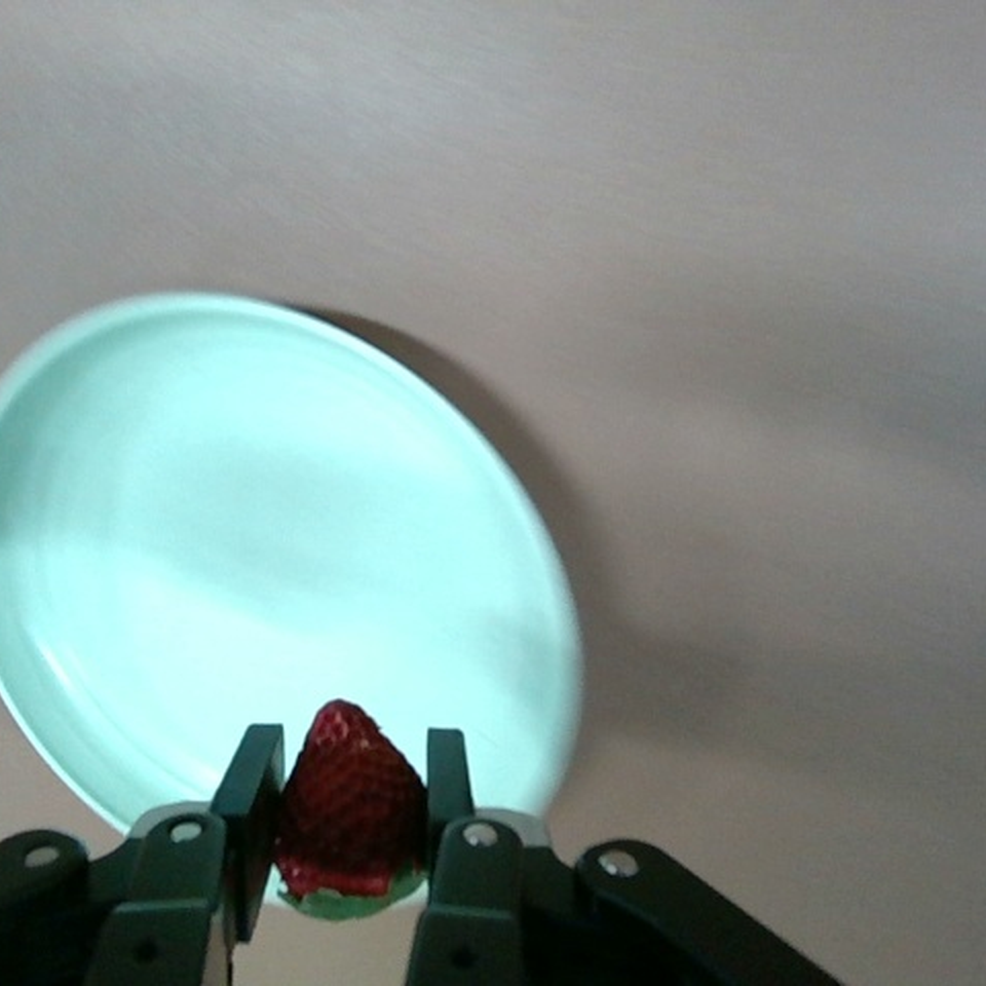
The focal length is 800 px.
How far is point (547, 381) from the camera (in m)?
0.211
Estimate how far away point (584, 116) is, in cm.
18.8
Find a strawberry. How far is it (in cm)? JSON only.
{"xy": [350, 808], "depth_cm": 13.7}
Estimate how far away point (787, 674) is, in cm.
21.9
